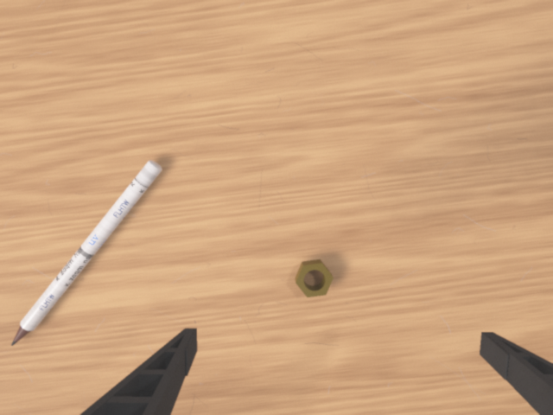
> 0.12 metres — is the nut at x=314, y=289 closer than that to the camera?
no
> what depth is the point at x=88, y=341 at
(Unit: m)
around 0.244 metres
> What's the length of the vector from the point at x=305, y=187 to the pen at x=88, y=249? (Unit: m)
around 0.131 metres
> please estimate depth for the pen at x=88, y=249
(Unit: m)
around 0.229 metres
